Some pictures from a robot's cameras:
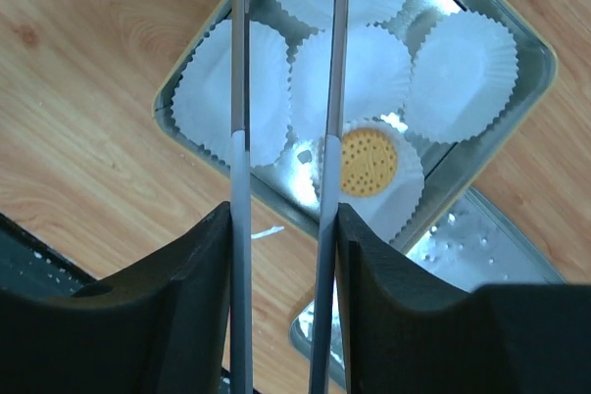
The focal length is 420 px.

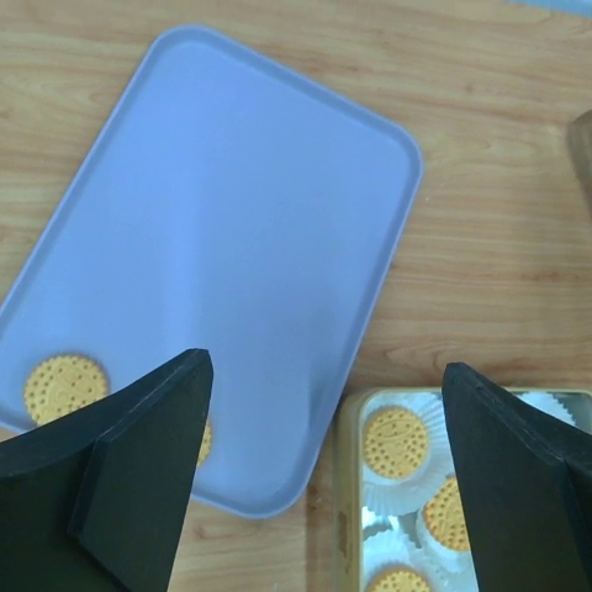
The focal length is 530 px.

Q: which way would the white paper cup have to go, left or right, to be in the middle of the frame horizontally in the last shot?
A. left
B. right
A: A
